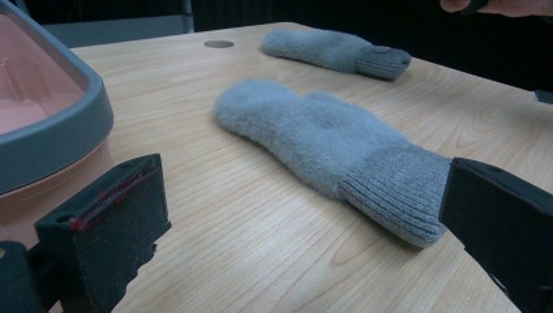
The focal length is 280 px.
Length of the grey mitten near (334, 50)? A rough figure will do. The estimated length of the grey mitten near (334, 50) is 212 millimetres.
